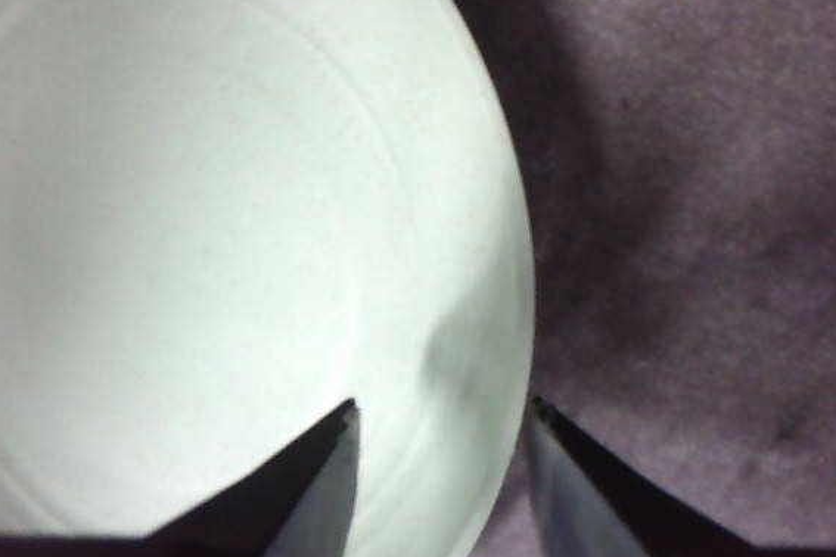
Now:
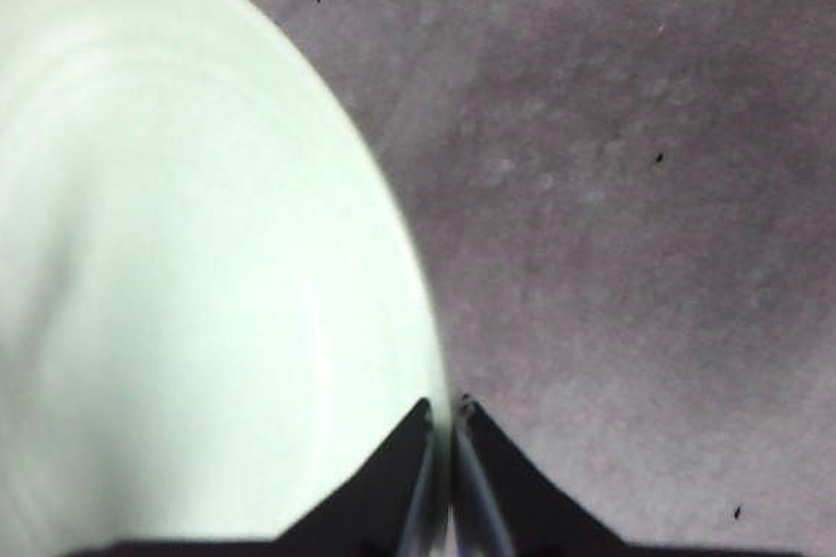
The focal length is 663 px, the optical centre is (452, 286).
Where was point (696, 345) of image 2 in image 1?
out of view
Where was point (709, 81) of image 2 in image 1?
out of view
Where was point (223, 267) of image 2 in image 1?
out of view
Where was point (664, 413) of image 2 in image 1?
out of view
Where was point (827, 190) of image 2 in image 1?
out of view
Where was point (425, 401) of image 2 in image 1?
on the gripper
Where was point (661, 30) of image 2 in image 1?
out of view
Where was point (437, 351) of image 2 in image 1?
moved
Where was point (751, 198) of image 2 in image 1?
out of view
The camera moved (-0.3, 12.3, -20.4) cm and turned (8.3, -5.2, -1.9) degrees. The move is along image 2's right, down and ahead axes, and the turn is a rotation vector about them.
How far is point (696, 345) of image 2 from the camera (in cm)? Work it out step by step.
Same point in image 1: out of view, so can't triangulate
Estimated depth ≈ 30.7 cm
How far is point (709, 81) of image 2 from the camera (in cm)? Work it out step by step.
Same point in image 1: out of view, so can't triangulate
Estimated depth ≈ 30.6 cm
